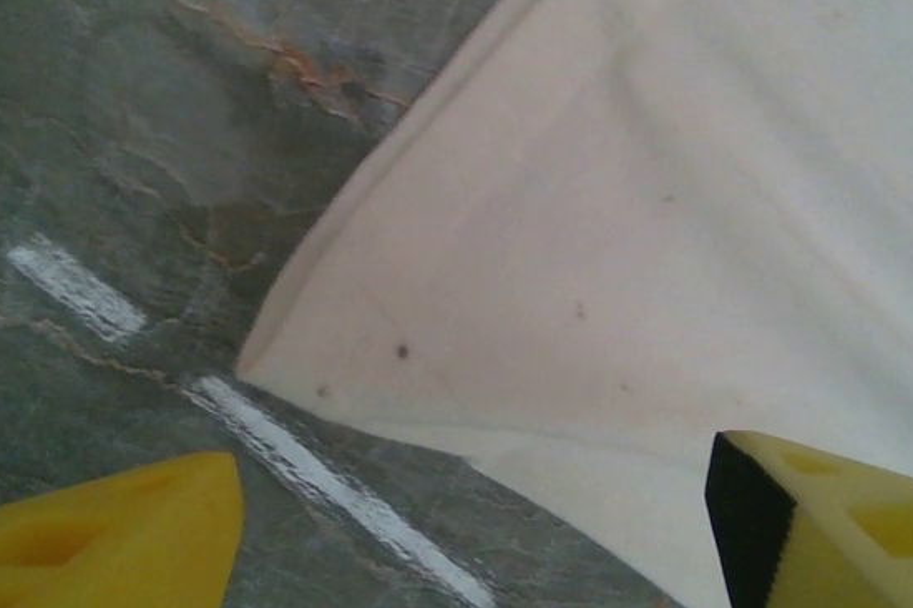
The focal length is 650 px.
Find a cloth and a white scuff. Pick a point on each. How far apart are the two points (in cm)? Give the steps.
Cloth: at (688, 203), depth ~ 15.6 cm
White scuff: at (57, 273), depth ~ 12.9 cm
Gap across the image ~ 13.6 cm
Depth gap = 15.6 - 12.9 = 2.7 cm
Straight-line distance = sqrt(gap across the image**2 + depth gap**2) = sqrt(13.6**2 + 2.7**2) = 13.9 cm
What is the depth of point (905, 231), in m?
0.17
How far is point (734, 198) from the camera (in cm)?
15.8
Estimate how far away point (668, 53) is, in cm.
14.8
